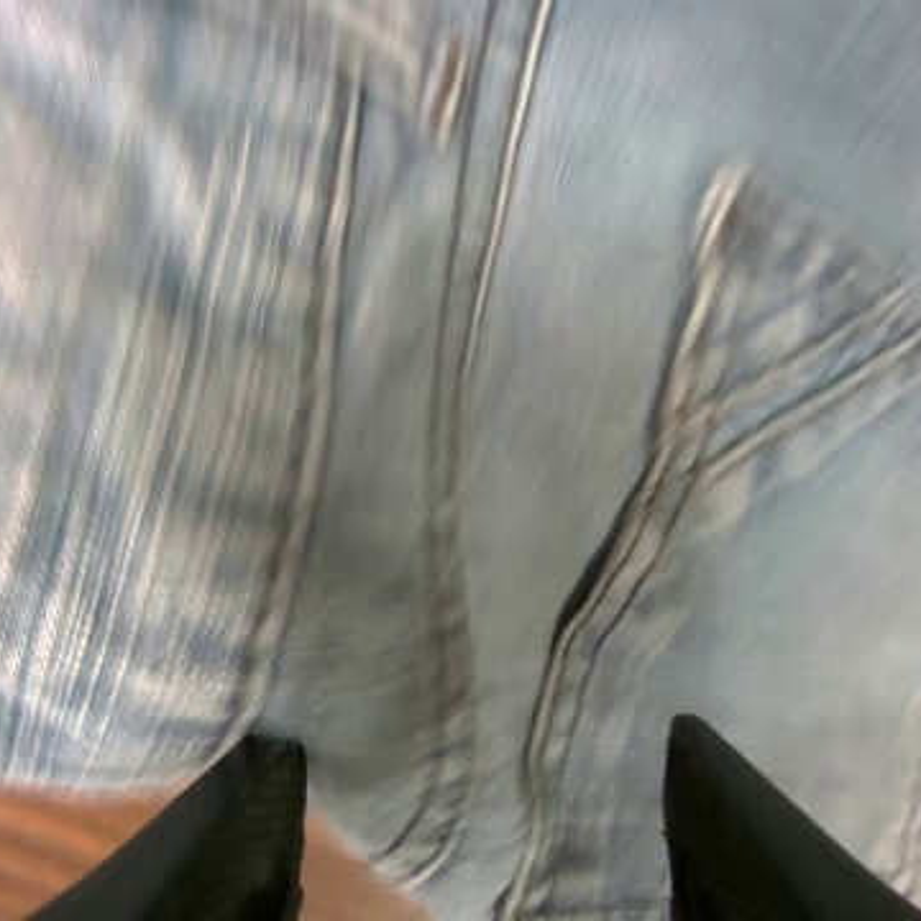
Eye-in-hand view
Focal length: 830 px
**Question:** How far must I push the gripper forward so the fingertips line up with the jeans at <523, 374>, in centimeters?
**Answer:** 7.6

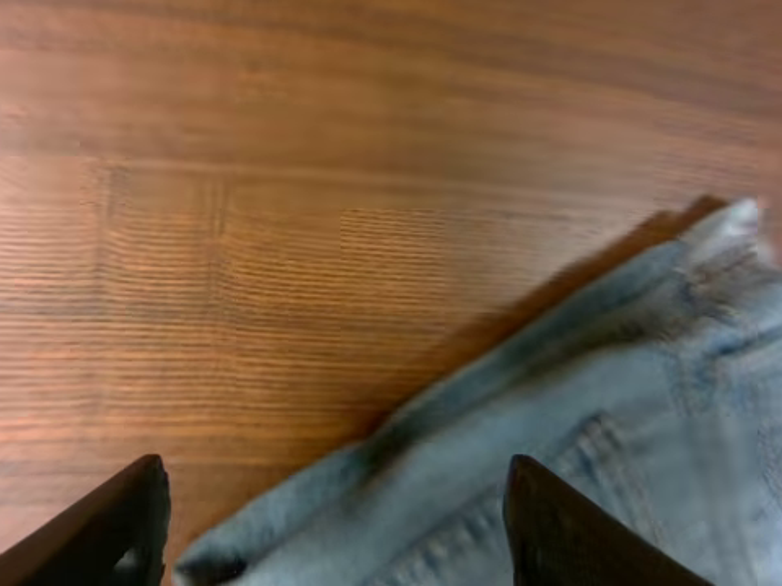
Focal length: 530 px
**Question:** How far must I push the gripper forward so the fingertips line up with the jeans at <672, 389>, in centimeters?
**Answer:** 10.5

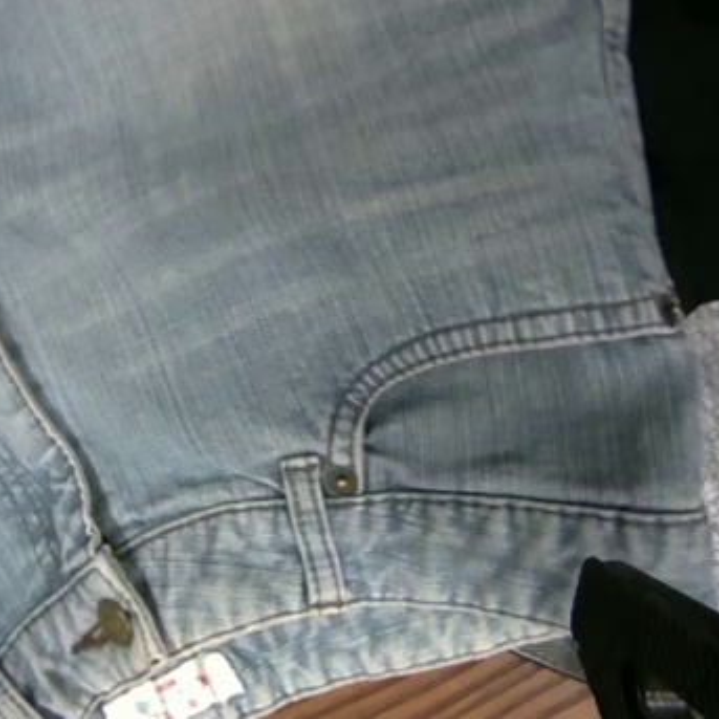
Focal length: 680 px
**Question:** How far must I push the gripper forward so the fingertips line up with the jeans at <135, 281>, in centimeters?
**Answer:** 16.8

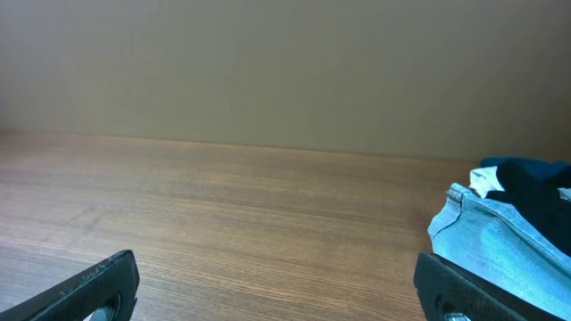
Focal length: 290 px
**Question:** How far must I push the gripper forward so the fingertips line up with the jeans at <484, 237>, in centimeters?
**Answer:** 15.7

